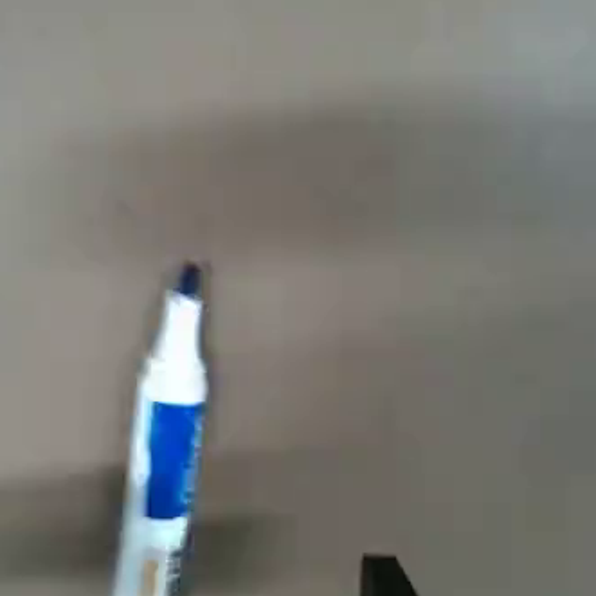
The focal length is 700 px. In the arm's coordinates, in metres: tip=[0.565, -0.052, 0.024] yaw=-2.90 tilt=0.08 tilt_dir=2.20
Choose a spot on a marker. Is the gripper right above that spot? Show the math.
Marker: at (159, 494)
Going straight down, the gripper lands at: (162, 539)
Error right in the picture ≈ -0.001 m
Error up in the picture ≈ 0.013 m
Picture right, in the arm's axes = (cos(yaw), sin(yaw)) = (cos(-2.90), sin(-2.90)) = (-0.971, -0.239)
Picture up, in the arm's axes = (-sin(yaw), cos(yaw)) = (0.239, -0.971)
Move = error right × picture right + error up × picture up = -0.001 × (-0.971, -0.239) + 0.013 × (0.239, -0.971) = (0.004, -0.012) m
New position = tip + move = (0.565, -0.052) + (0.004, -0.012) = (0.569, -0.064) m
Length of the move = √(0.004² + (-0.012)²) = 0.013 m
Lined up (within 0.02 m)? 0.013 < 0.02, so yes
